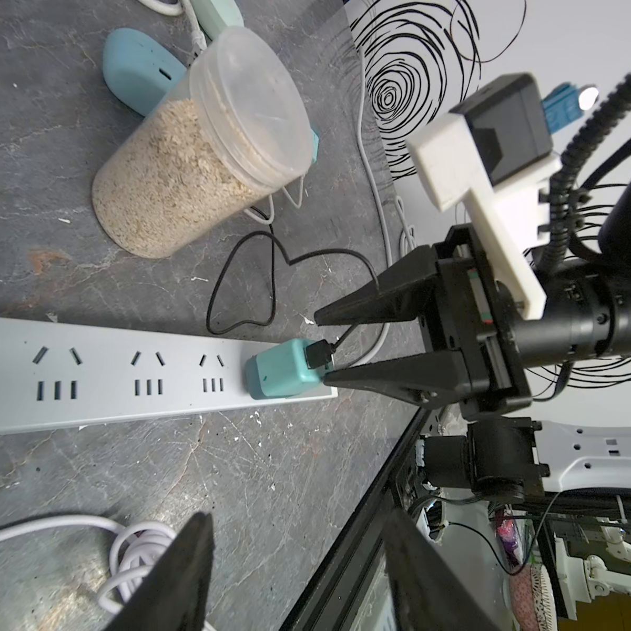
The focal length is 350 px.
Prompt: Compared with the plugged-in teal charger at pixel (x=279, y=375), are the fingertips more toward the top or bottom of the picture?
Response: The fingertips are closer to the bottom edge than the plugged-in teal charger at pixel (x=279, y=375).

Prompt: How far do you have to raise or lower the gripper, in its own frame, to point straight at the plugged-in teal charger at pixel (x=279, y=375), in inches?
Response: The gripper's vertical error to the plugged-in teal charger at pixel (x=279, y=375), expressed in its own frame, is 1.7 in down.

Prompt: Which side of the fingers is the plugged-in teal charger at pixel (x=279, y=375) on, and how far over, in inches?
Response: 0.5 in to the left to line up with the plugged-in teal charger at pixel (x=279, y=375).

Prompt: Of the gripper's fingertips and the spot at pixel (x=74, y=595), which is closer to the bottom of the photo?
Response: The spot at pixel (x=74, y=595) is closer to the bottom edge than the gripper's fingertips.

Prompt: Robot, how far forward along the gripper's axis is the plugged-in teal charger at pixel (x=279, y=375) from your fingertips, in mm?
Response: Roughly 124 mm.

